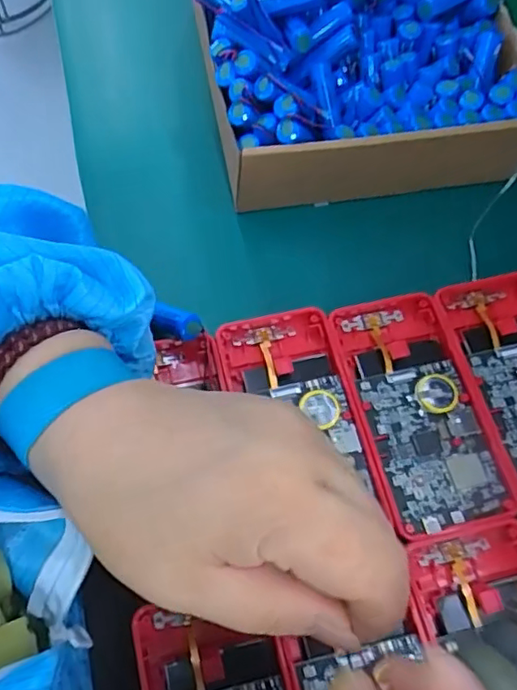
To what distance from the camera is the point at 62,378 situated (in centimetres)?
21.0

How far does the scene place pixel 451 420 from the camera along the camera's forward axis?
308 millimetres

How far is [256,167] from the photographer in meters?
0.333

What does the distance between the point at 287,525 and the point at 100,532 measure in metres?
0.062

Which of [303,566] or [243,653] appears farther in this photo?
[243,653]

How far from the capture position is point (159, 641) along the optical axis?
0.257 meters

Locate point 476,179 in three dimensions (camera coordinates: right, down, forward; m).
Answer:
(0.141, -0.108, 0.388)

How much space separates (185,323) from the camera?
0.301 m

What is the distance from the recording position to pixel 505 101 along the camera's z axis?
0.357 m

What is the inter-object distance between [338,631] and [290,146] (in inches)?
9.72

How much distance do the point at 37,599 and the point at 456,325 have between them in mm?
254

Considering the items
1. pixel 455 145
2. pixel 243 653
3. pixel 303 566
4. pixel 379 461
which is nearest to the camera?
pixel 303 566

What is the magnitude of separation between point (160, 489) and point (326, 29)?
330 millimetres

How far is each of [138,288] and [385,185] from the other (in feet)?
0.684

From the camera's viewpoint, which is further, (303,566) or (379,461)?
(379,461)

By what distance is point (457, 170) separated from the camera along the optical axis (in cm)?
37.5

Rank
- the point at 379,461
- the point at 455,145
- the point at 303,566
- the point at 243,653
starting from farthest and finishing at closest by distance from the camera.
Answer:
the point at 455,145 → the point at 379,461 → the point at 243,653 → the point at 303,566

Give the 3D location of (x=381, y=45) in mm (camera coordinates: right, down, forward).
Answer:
(79, -195, 381)

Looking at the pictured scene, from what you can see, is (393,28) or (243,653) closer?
(243,653)

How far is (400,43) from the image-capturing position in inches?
14.97

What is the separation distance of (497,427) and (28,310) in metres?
0.236

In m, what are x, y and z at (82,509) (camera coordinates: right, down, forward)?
(-0.057, 0.053, 0.184)

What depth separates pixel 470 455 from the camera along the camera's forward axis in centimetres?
30.3
